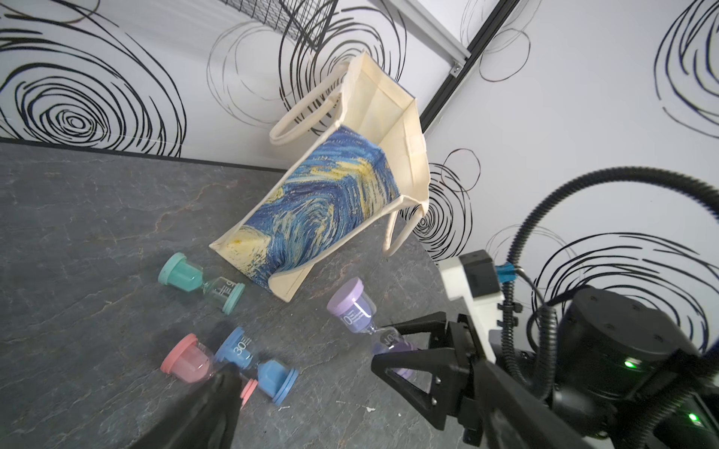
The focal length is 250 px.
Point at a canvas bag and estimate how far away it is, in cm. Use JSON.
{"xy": [373, 131], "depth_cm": 56.4}
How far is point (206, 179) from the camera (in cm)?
50.3
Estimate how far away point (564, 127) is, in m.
0.56
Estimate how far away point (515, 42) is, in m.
0.62
